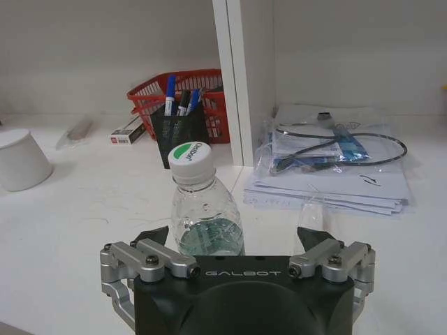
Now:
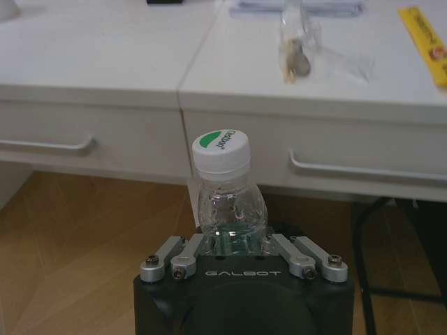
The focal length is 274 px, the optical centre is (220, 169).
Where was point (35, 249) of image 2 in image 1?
out of view
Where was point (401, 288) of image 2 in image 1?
out of view
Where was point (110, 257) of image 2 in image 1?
out of view
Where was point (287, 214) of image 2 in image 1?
out of view
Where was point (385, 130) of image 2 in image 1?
out of view
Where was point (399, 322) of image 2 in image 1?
out of view
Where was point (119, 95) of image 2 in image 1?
out of view
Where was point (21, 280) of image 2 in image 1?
out of view
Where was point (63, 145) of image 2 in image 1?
out of view
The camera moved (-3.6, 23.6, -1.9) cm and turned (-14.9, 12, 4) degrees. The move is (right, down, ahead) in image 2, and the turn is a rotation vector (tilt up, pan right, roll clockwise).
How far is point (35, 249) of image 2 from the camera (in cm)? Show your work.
Same point in image 1: out of view, so can't triangulate
Depth by eye ≈ 102.1 cm
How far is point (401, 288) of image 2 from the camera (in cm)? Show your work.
Same point in image 1: out of view, so can't triangulate
Depth by eye ≈ 85.8 cm
